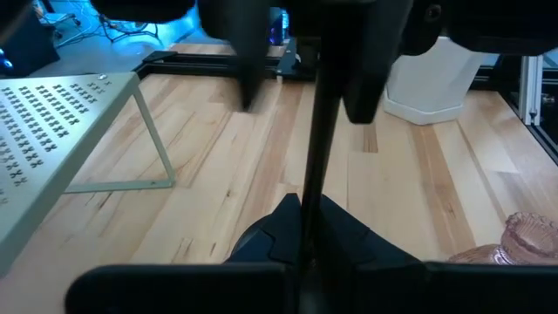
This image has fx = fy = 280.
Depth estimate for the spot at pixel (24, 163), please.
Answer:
That's 7.7 inches.
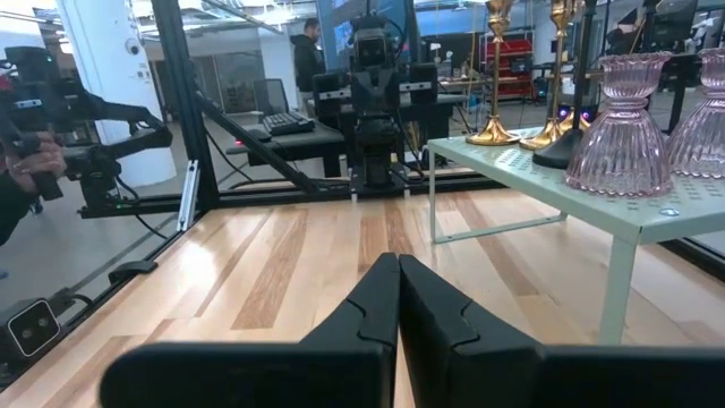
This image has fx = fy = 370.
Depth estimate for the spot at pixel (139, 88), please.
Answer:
That's 130.5 inches.
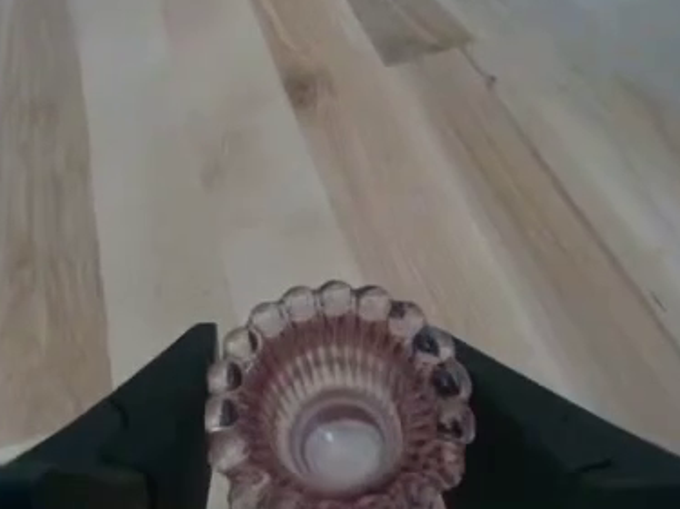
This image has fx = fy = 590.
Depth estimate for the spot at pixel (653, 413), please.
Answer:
That's 6.7 inches.
